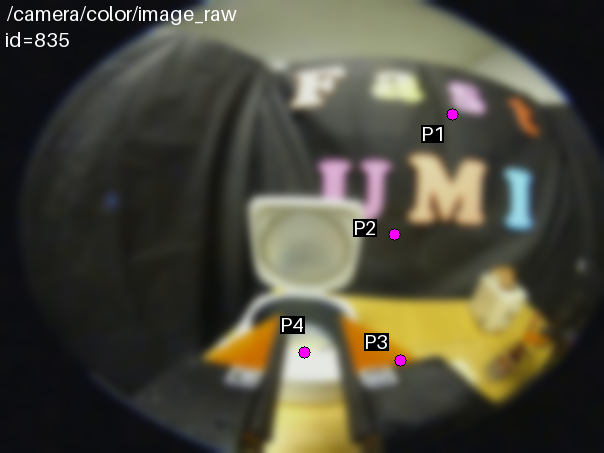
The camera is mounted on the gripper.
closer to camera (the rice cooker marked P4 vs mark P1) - the rice cooker marked P4
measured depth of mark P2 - 71.3 centimeters
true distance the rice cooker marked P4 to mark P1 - 97.1 centimeters
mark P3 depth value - 6.9 centimeters
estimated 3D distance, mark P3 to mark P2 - 71.4 centimeters
